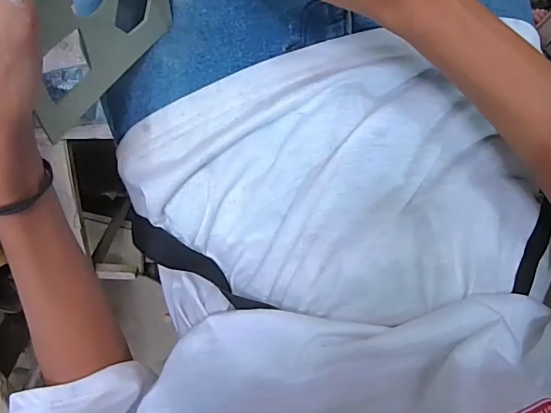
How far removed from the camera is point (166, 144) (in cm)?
31.3

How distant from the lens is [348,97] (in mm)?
295

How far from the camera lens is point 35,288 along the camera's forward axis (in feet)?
0.818

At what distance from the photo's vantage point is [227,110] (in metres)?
0.304

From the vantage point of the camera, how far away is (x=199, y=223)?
1.052 feet

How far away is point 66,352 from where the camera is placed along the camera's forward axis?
278 millimetres

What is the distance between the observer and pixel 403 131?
0.287 metres

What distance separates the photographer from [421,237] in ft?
0.944

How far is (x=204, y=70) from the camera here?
0.303 m
